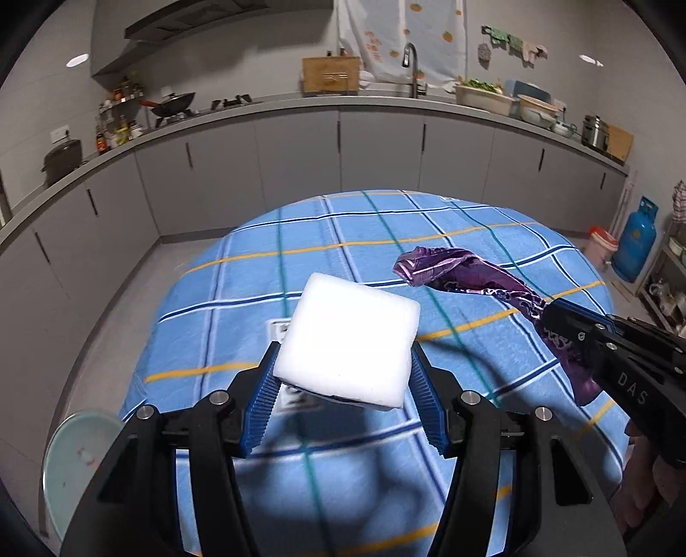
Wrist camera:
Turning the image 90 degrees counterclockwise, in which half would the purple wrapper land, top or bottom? top
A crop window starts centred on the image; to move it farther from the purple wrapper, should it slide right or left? left
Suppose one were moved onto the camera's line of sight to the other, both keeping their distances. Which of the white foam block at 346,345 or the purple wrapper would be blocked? the purple wrapper
